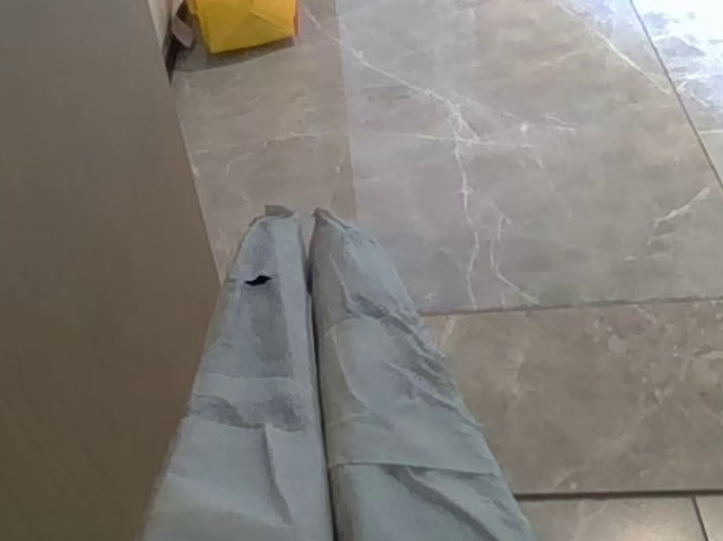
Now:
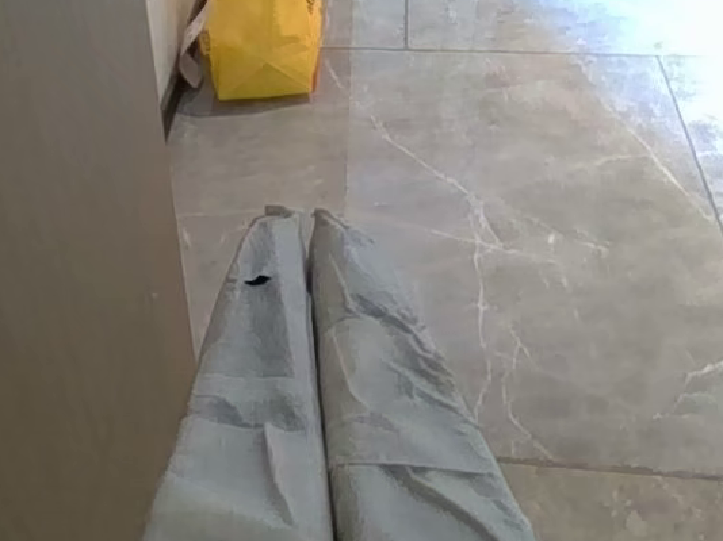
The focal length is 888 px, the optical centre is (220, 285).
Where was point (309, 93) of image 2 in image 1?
[292, 37]
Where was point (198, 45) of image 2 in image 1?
[186, 7]
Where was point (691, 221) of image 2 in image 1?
[650, 95]
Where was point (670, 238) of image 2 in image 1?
[632, 112]
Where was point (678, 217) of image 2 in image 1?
[639, 93]
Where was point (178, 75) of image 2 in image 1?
[171, 36]
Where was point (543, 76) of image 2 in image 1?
out of view
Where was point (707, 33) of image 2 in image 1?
out of view
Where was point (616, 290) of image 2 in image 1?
[586, 161]
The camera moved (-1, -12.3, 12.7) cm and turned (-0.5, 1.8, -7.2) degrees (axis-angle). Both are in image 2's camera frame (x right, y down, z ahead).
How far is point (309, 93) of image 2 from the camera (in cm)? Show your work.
In image 1: (292, 37)
Lens distortion: small
Without the rotation = (292, 37) rotated by (0.5, -1.8, 7.2) degrees = (295, 39)
Shift in y = 39 − 93 = -54 px
Pixels from centre = 39 − 285 = -246 px
Depth = (focal length × move down − pixels from centre × move ahead) ÷ shift = (888 × (-12.3) − (-246) × 12.7) ÷ (-54) = (-10922.4 − (-3124.2)) ÷ (-54) = -7798.2 ÷ (-54) = 144.4 cm
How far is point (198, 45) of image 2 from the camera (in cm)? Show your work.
In image 1: (186, 7)
Lens distortion: small
Without the rotation = (186, 7) rotated by (0.5, -1.8, 7.2) degrees = (194, -6)
Shift in y = -6 − 45 = -51 px
Pixels from centre = -6 − 285 = -291 px
Depth = (focal length × move down − pixels from centre × move ahead) ÷ shift = (888 × (-12.3) − (-291) × 12.7) ÷ (-51) = (-10922.4 − (-3695.7)) ÷ (-51) = -7226.7 ÷ (-51) = 141.7 cm
